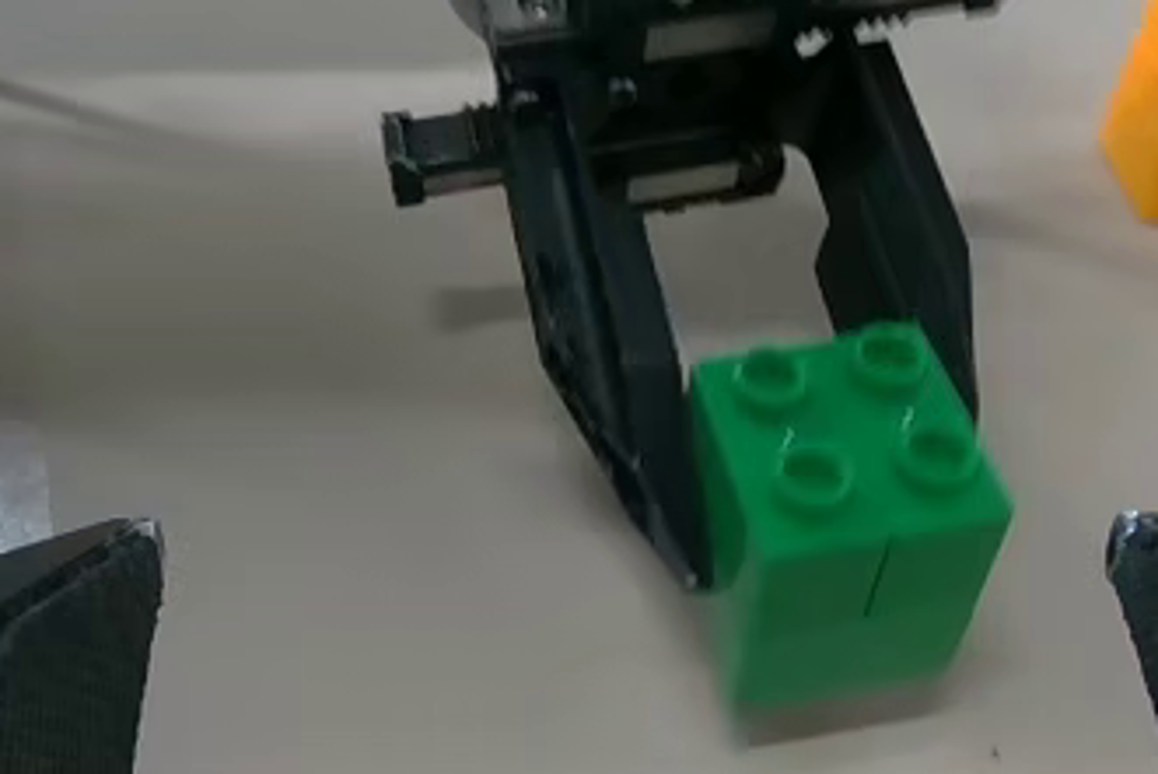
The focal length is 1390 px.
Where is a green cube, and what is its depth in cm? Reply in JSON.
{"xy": [855, 499], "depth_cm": 16.2}
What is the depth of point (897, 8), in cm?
21.2
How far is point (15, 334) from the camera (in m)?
0.245
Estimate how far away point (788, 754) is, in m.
0.187
